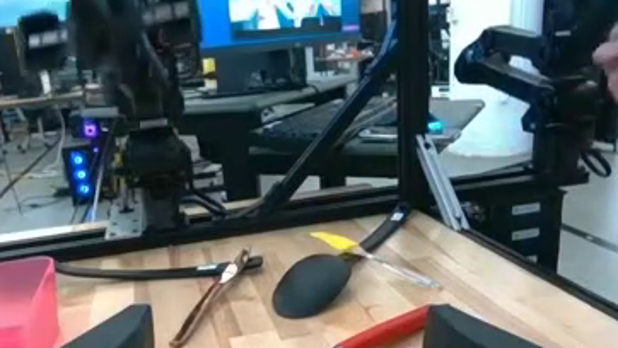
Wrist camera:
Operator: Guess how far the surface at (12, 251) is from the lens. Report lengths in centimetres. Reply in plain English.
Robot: The distance between the lens and the surface at (12, 251) is 66.8 centimetres.
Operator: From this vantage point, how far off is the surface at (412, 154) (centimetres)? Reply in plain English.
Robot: The estimated depth of the surface at (412, 154) from the camera is 79.1 centimetres.
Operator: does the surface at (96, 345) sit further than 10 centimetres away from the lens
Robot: Nope.
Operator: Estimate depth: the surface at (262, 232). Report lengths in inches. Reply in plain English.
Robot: The distance between the lens and the surface at (262, 232) is 28.4 inches.
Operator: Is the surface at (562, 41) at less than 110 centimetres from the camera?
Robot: Yep.
